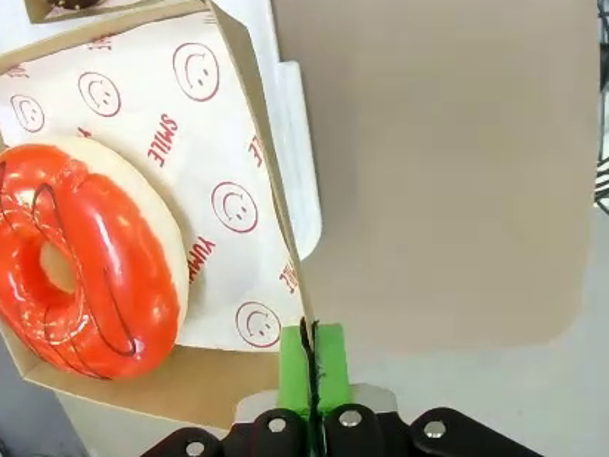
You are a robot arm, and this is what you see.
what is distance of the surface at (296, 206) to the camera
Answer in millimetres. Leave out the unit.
452
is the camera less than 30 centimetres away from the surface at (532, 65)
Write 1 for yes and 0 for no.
0
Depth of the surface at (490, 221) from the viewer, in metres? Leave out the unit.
0.459
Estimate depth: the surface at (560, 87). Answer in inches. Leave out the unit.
15.5
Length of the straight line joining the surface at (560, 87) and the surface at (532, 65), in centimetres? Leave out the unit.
3.1
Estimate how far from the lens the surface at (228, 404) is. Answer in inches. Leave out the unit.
7.4
